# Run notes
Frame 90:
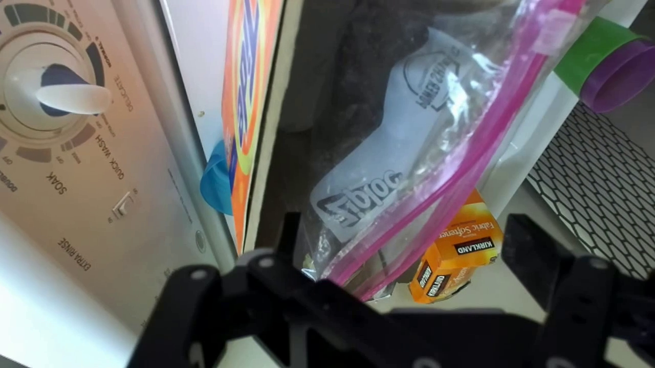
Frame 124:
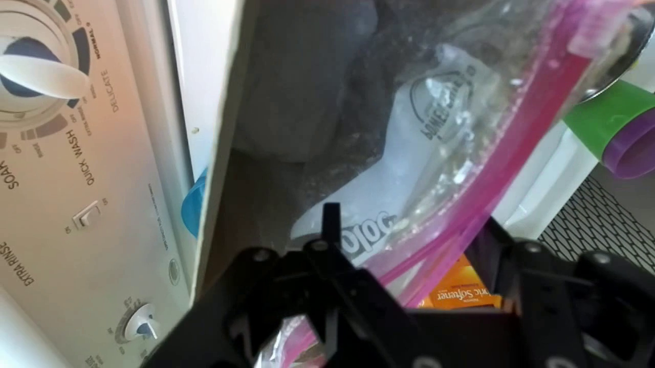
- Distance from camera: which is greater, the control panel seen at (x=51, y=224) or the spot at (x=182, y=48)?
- Farther: the spot at (x=182, y=48)
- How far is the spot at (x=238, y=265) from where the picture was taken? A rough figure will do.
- Maybe 11 centimeters.
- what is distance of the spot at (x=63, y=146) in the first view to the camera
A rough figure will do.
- That's 25 centimeters.
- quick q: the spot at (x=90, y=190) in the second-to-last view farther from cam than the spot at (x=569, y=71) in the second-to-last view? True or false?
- false
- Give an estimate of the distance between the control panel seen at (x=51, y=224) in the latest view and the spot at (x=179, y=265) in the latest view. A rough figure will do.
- That's roughly 21 centimeters.
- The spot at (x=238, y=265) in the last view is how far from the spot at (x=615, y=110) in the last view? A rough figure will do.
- Close to 38 centimeters.
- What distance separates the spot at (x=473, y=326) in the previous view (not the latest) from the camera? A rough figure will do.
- The depth is 9 centimeters.
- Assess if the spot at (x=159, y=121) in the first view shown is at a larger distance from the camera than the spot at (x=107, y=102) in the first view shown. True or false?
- true
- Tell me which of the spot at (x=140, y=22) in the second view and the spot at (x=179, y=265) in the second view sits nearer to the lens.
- That's the spot at (x=140, y=22) in the second view.
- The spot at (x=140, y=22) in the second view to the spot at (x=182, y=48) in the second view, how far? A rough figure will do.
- About 3 centimeters.
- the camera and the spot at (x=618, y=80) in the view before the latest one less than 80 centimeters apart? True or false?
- true
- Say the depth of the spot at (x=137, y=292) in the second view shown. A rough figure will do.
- Approximately 37 centimeters.
